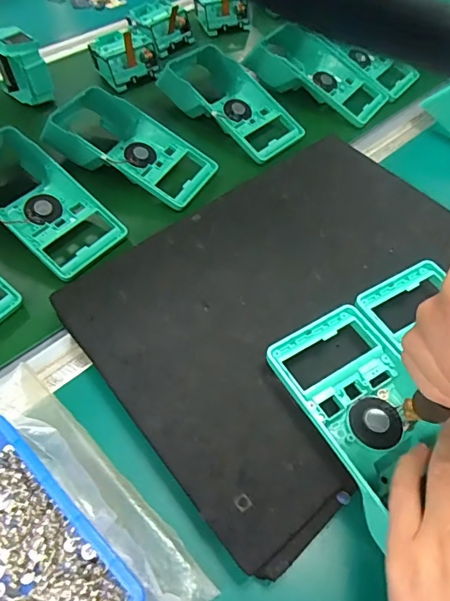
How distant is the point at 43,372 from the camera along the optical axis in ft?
1.12

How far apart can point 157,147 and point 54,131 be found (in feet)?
0.36

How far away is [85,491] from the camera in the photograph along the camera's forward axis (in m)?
0.29

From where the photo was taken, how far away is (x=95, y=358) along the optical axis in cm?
32.5

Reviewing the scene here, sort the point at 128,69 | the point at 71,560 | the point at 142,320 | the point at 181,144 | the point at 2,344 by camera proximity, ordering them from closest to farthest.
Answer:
the point at 71,560 < the point at 142,320 < the point at 2,344 < the point at 181,144 < the point at 128,69

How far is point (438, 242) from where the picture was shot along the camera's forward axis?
1.294ft

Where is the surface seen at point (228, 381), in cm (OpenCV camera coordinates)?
(0.3, 5.7, 30.9)

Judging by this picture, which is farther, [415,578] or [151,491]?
[151,491]

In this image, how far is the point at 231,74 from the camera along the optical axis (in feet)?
1.82

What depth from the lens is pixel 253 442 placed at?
0.29 meters

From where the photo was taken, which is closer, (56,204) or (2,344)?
(2,344)

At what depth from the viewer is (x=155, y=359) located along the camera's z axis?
1.045 feet

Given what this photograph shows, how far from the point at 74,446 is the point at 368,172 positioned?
0.36 meters

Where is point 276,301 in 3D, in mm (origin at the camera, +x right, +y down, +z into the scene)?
(41, 1, 353)

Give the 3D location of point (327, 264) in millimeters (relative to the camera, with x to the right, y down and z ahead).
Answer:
(88, -31, 375)

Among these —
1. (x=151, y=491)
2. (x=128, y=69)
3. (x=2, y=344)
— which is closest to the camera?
(x=151, y=491)

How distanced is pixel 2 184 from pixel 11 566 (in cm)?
38.6

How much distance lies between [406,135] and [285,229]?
258 mm

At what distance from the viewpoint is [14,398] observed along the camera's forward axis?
316 mm

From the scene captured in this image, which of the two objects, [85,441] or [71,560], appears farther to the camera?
[85,441]

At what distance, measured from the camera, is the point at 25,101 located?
1.844ft

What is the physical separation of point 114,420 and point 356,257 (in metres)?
0.24

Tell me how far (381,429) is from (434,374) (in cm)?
9.5
